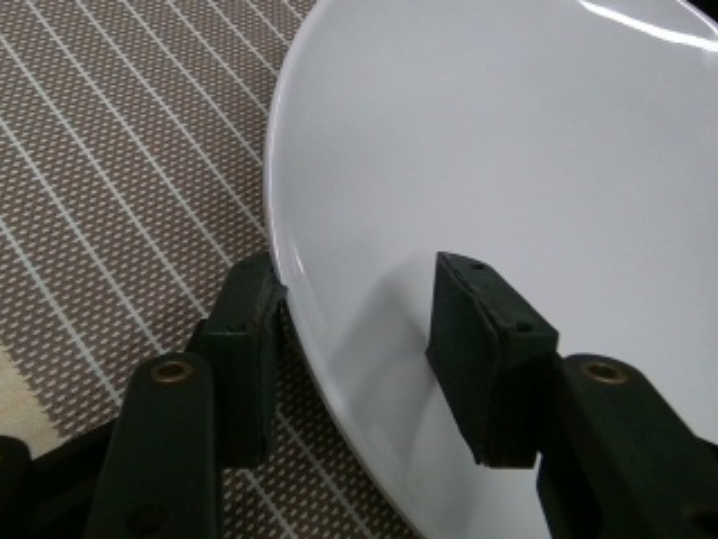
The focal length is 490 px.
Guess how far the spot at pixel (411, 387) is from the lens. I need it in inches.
Roughly 3.8 in from the viewpoint.

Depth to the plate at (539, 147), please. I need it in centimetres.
The camera is 16.1 cm from the plate at (539, 147).

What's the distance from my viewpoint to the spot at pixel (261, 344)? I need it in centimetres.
The depth is 7.5 cm.

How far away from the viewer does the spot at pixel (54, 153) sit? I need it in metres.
I'd say 0.117 m.

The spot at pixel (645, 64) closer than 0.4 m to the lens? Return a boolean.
True

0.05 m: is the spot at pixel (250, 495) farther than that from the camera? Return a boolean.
True

